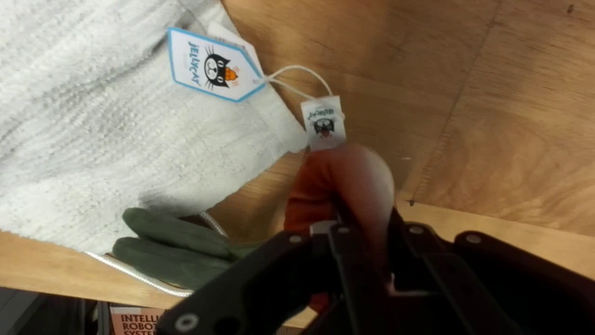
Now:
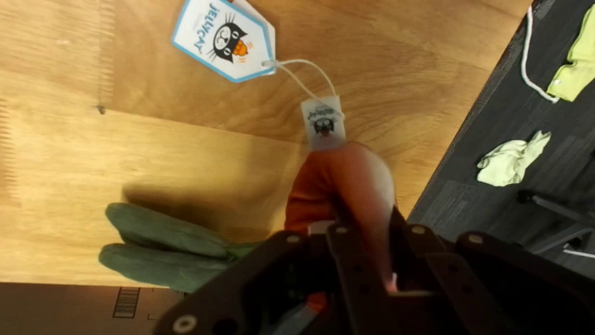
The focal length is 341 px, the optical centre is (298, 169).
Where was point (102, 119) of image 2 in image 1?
[410, 209]
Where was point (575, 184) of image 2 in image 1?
out of view
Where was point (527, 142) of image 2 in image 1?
out of view
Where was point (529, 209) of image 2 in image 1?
out of view
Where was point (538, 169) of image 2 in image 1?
out of view
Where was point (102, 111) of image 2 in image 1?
[412, 204]
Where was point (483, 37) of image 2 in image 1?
out of view
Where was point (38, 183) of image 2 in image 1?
hidden
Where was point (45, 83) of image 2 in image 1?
hidden
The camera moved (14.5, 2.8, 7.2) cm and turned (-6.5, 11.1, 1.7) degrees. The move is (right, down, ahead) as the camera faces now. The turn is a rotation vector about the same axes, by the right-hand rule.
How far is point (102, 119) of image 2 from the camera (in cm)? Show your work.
In image 1: (410, 209)
Lens distortion: small
Corrected for the turn = (410, 209) rotated by (6.5, -11.1, -1.7) degrees = (340, 167)
Disparity in x = 340 − 102 = 238 px
Pixels from centre = 340 − 298 = 42 px
Depth = (focal length × move right − pixels from centre × move ahead) / disparity = (341 × 14.5 − 42 × 7.2) / 238 = (4944.5 − 302.4) / 238 = 4642.1 / 238 = 19.5 cm
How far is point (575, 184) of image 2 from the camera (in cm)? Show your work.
In image 1: out of view, so can't triangulate
Depth ≈ 231.0 cm
